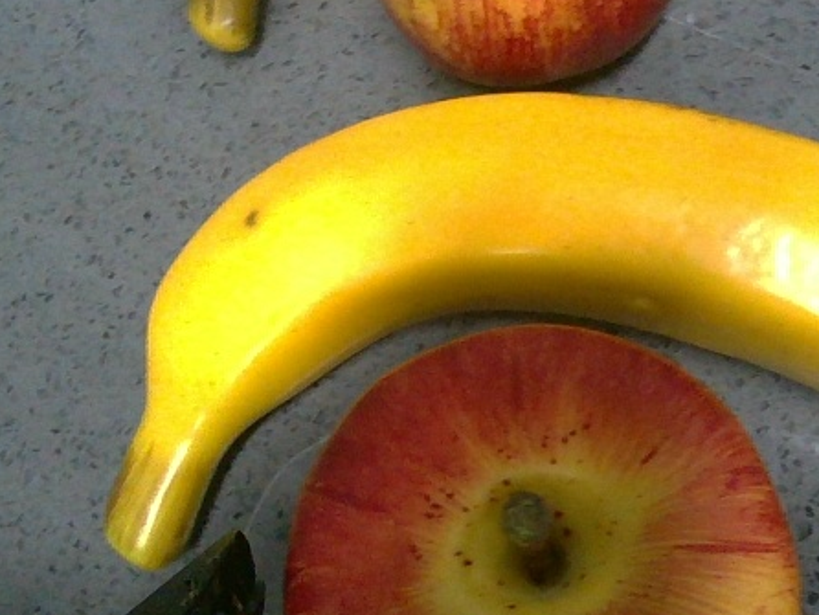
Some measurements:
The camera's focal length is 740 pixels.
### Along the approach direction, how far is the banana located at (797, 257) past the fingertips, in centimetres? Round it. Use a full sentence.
Moving straight along its axis, the tool tip reaches the level of the banana located at (797, 257) after 3 centimetres.

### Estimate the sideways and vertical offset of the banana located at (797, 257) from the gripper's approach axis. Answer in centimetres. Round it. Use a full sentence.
The in-plane displacement from the gripper axis to the banana located at (797, 257) amounts to 4 centimetres to the right and 3 centimetres up.

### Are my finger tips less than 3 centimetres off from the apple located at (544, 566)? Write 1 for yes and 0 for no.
1

